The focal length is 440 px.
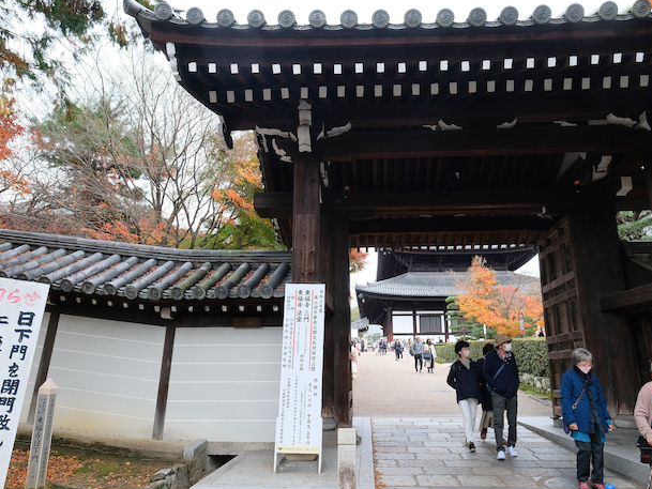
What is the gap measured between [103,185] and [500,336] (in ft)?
43.6

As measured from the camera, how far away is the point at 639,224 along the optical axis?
1169 cm

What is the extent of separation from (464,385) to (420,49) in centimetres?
456

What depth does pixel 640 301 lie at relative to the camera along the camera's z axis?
5198 mm

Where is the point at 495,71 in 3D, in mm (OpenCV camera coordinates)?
(1681, -1721, 4302)

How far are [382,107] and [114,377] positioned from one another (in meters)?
5.62

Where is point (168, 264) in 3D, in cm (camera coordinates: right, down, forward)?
(-267, 35, 759)

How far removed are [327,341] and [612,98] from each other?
4.75m

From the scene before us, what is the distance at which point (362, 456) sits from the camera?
535 cm

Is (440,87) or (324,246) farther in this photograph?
(324,246)

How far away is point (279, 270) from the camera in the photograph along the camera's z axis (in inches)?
284

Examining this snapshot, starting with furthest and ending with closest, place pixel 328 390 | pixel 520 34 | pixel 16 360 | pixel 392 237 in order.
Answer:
pixel 392 237 → pixel 328 390 → pixel 16 360 → pixel 520 34

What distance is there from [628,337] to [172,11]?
7027 millimetres

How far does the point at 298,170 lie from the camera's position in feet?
17.2

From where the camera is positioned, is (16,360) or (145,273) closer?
(16,360)

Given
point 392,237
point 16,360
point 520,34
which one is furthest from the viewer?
point 392,237

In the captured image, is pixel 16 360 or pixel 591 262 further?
pixel 591 262

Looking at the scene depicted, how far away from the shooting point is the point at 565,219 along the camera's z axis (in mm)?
6825

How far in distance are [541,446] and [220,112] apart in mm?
6624

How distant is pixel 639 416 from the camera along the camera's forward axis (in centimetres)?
371

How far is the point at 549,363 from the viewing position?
25.3 feet

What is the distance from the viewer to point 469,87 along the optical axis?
452 centimetres

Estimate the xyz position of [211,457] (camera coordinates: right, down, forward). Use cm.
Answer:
(-170, 317, 659)
